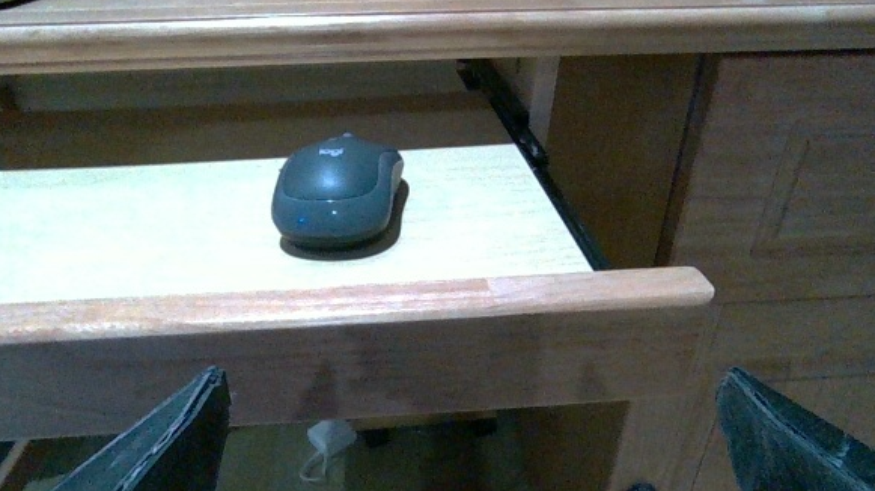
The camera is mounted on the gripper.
1. i need the depth for the mouse near (336,189)
(Unit: cm) No need to be exact. Tell me briefly.
It's roughly 26 cm from the lens.
2. I need the width of the mouse near (336,189). (Unit: cm) No need to be exact. Tell me briefly.
Probably around 5 cm.
